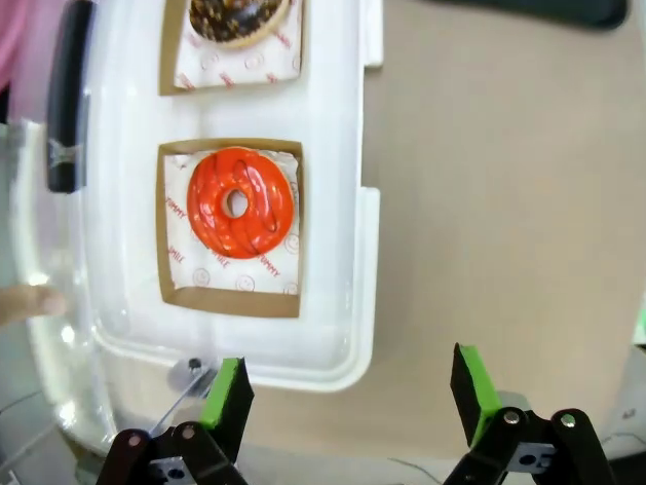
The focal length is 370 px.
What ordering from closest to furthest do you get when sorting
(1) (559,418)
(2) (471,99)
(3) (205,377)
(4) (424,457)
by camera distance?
(1) (559,418) < (2) (471,99) < (3) (205,377) < (4) (424,457)

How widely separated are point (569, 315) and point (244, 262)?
31.8 cm

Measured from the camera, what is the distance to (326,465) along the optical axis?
14.75 inches

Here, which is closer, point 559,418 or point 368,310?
point 559,418

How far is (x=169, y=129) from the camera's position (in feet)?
1.070

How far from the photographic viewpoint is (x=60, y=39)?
0.390 ft

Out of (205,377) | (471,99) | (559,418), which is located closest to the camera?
(559,418)

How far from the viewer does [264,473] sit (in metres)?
0.395

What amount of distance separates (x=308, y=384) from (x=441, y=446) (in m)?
0.168

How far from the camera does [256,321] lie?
339 mm

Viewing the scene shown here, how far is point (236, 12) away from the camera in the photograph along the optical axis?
27.1 centimetres

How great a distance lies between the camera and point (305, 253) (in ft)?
1.059

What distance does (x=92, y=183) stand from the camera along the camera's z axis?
341mm

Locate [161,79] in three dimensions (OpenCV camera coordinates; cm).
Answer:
(-14.4, -14.6, 29.0)

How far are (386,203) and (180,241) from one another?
7.49 inches

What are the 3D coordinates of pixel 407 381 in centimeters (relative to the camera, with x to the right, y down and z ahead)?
(8.1, 13.4, 33.6)

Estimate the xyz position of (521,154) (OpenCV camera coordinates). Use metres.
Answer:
(0.174, -0.078, 0.289)

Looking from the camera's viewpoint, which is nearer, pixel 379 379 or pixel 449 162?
pixel 449 162

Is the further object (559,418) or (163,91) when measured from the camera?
(163,91)

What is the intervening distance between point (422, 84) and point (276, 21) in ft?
0.447

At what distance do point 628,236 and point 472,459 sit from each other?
346mm

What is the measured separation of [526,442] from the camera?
80 millimetres

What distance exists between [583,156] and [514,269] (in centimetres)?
12.8
